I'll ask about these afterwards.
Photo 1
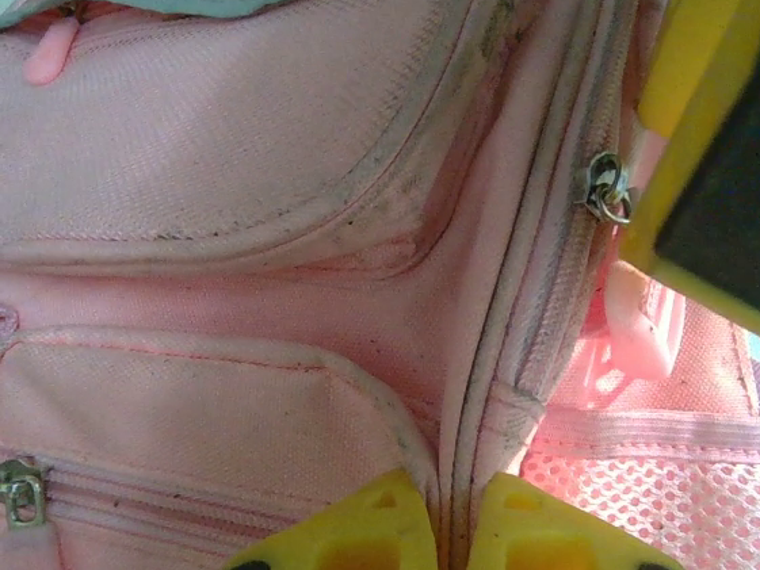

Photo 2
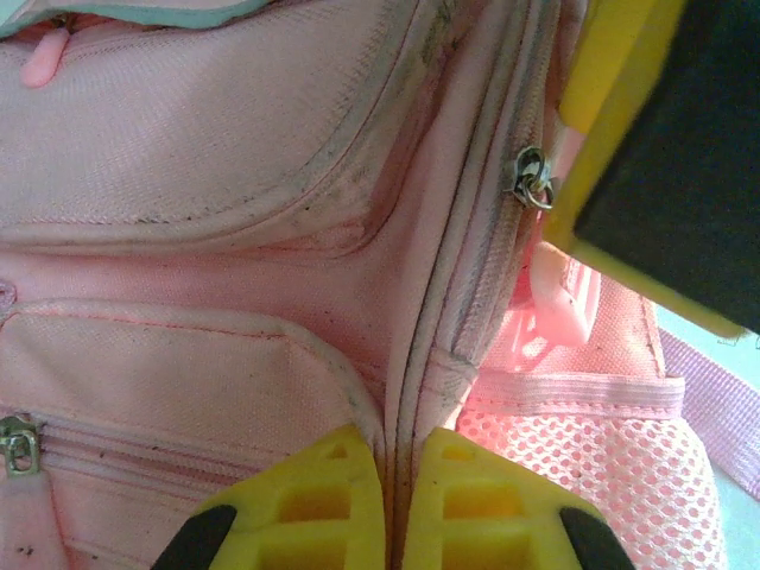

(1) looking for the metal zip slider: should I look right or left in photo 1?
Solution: Left.
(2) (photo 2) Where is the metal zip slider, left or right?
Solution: Left.
